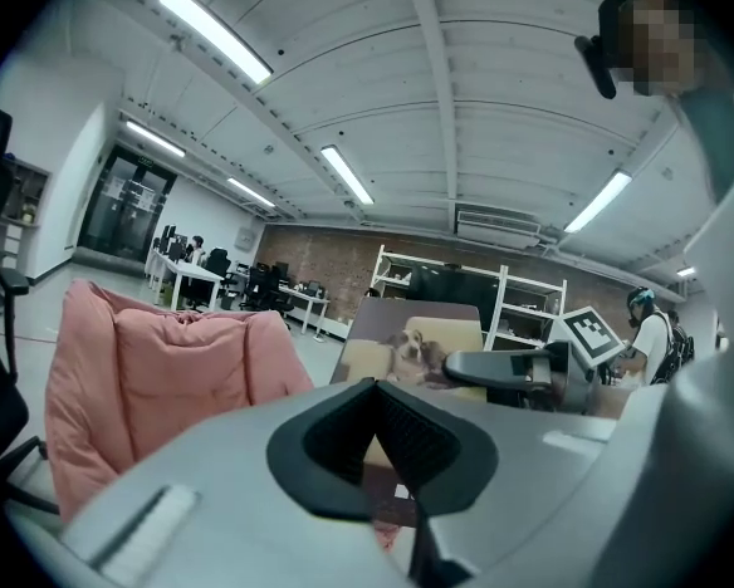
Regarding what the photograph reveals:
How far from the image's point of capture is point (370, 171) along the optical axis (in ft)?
9.011

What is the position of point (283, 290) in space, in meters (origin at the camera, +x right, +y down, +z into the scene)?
(-1.929, -0.067, 4.196)

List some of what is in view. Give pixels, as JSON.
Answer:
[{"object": "pink backrest", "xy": [161, 359]}]

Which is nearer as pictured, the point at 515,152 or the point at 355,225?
the point at 515,152

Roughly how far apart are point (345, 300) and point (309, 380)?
3740 millimetres

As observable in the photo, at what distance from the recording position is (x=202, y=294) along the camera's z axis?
2.525 m

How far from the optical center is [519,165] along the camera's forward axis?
1627 millimetres

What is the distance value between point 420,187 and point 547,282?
3006 millimetres

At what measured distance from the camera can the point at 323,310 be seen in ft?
14.172

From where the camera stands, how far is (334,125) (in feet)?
6.239

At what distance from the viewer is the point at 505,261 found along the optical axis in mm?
3142

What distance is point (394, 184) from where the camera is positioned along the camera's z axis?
293.0 centimetres

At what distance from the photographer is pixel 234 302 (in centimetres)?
418.6

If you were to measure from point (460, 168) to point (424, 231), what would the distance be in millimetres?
1671

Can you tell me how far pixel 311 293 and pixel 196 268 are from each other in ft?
7.788

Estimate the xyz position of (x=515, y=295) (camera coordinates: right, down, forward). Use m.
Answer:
(2.615, 0.049, 2.814)

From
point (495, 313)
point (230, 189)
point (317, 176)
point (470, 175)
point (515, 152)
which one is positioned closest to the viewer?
point (515, 152)
